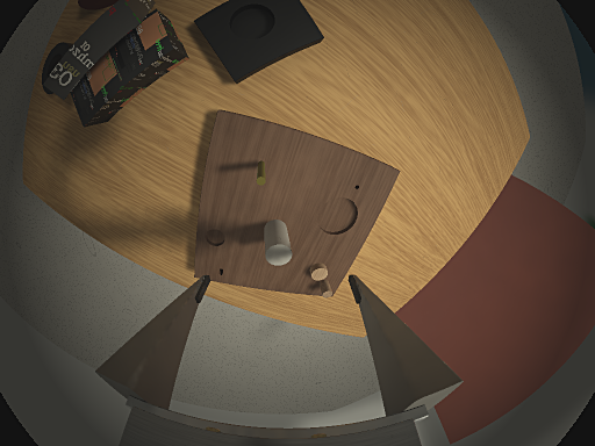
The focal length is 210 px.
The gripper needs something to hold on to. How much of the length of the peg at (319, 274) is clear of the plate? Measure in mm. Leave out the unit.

9

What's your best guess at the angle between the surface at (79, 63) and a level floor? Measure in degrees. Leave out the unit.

44

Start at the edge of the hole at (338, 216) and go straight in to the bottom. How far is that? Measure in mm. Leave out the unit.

5

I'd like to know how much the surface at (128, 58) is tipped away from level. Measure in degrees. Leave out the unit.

0

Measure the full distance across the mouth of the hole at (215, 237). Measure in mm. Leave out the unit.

20

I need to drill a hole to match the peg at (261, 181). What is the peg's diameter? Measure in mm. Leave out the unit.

6

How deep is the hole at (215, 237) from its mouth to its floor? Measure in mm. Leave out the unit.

5

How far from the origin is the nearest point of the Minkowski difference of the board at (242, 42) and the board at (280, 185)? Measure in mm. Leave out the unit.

25

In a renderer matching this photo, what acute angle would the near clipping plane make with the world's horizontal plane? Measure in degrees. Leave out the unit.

31

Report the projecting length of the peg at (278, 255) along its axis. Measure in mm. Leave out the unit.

40

